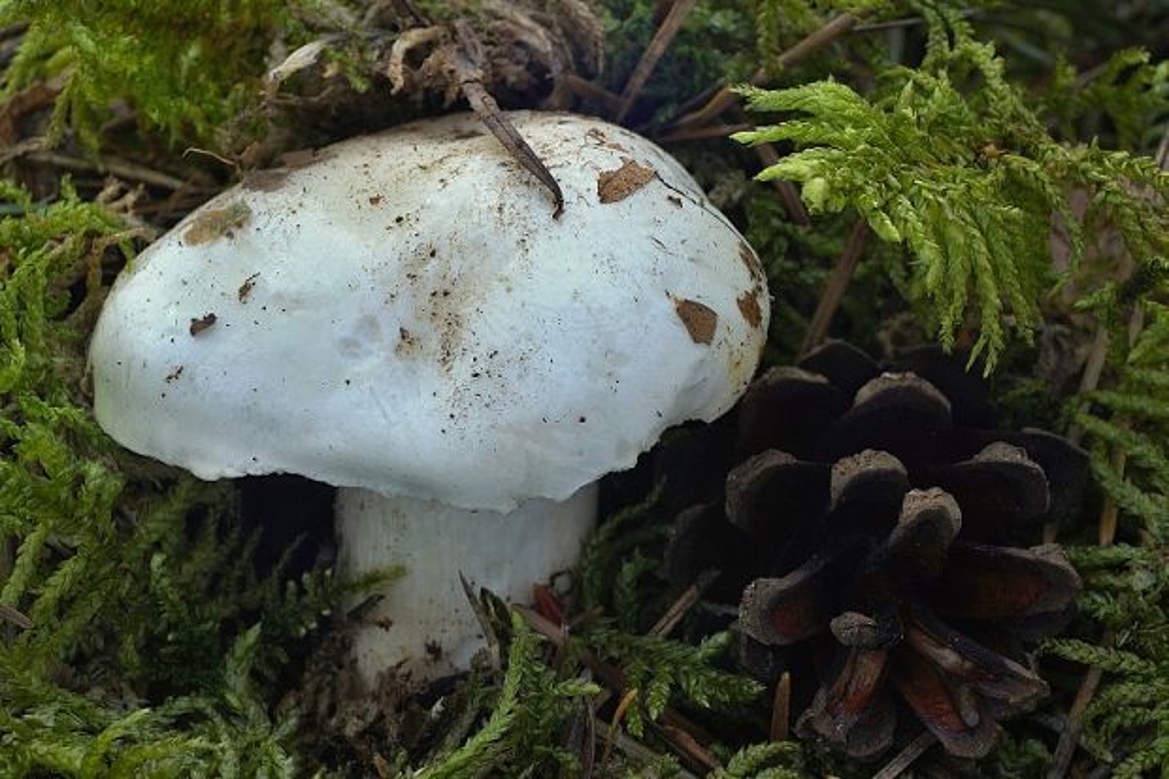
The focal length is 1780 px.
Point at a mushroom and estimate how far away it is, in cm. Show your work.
Position in the image: (436, 351)
Edges: (97, 402), (764, 300)
Apparent span = √((764 − 97)² + (402 − 300)²) = 675 px
True span ≈ 7.4 cm
Distance = focal length × true span / apparent span = 1780 × 7.4 / 675 = 19.5 cm
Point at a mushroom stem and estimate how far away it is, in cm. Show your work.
Position in the image: (436, 566)
Edges: (355, 636), (594, 510)
Apparent span = √((594 − 355)² + (636 − 510)²) = 270 px
True span ≈ 3.3 cm
Distance = focal length × true span / apparent span = 1780 × 3.3 / 270 = 21.8 cm
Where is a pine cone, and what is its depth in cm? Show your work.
Position in the image: (890, 544)
Edges: (789, 370), (996, 732)
Apparent span = √((996 − 789)² + (732 − 370)²) = 417 px
True span ≈ 4.7 cm
Distance = focal length × true span / apparent span = 1780 × 4.7 / 417 = 20.1 cm
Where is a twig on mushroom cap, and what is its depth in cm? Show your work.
Position in the image: (493, 112)
Edges: (453, 25), (559, 217)
Apparent span = √((559 − 453)² + (217 − 25)²) = 219 px
True span ≈ 2.5 cm
Distance = focal length × true span / apparent span = 1780 × 2.5 / 219 = 20.3 cm
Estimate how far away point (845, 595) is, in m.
0.202
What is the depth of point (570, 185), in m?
0.197
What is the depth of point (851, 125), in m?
0.204
